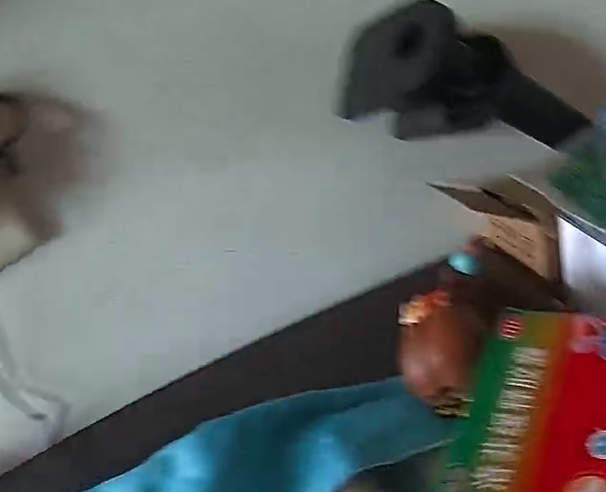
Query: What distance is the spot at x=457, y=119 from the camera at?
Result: roughly 281mm
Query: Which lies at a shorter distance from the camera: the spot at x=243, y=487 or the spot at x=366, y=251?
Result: the spot at x=243, y=487
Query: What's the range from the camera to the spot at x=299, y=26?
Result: roughly 308mm
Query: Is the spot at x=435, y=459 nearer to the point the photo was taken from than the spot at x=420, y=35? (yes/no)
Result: yes
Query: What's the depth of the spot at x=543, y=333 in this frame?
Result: roughly 218mm
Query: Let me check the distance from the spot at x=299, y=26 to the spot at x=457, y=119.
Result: roughly 102mm
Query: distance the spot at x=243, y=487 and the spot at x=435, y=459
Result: roughly 79mm
